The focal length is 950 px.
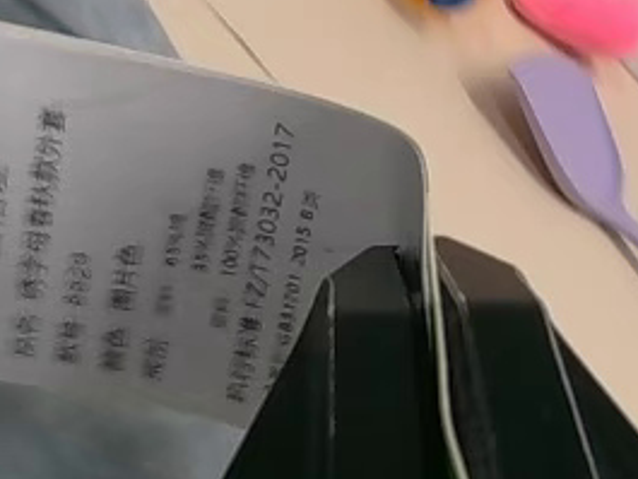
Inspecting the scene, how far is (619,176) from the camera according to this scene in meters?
0.49

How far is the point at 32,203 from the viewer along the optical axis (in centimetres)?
10.6

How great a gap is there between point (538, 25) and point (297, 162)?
0.51 m

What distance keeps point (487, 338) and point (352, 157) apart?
0.03m

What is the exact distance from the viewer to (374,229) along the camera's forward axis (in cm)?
10.5

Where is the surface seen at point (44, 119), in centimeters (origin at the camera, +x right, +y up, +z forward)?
(-2.9, 1.3, 10.1)

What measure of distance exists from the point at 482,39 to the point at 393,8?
70mm

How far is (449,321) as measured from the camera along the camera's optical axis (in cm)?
7.7

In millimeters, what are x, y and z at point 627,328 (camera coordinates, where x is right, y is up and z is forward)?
(135, -39, 415)

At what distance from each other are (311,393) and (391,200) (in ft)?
0.12

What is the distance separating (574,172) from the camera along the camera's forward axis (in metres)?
0.46

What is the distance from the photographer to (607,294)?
42.4 centimetres

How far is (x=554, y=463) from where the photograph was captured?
0.213ft

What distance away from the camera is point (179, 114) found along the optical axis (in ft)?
0.33

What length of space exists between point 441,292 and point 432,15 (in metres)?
0.43

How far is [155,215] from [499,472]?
0.06 meters

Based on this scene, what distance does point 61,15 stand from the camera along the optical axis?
254 mm

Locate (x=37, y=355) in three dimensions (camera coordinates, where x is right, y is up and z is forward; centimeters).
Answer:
(-3.6, -1.5, 12.1)
